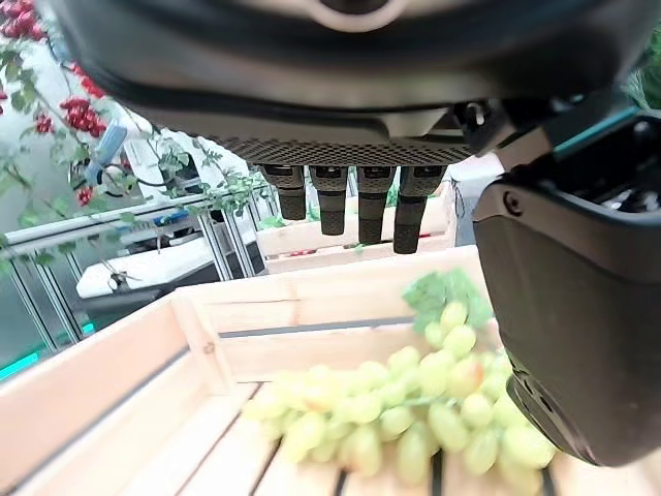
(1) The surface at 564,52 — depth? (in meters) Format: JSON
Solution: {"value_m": 0.043}
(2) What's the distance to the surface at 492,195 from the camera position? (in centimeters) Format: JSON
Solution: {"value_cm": 6.9}
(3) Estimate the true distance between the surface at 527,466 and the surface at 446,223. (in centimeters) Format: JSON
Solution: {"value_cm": 43.6}
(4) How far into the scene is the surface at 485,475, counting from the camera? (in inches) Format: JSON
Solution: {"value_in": 8.1}
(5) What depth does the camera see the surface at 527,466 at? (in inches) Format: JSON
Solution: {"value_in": 7.6}
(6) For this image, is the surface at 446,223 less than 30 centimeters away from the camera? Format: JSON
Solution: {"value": false}
